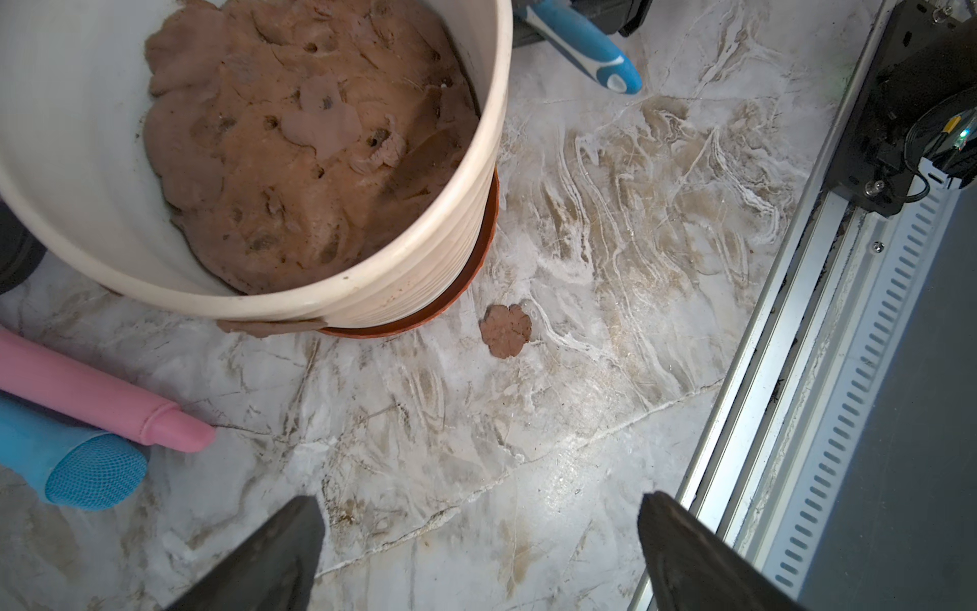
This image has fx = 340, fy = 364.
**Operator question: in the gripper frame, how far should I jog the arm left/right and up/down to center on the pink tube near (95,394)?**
0.279 m to the left, 0.069 m down

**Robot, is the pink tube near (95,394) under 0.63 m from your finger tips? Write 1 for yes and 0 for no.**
1

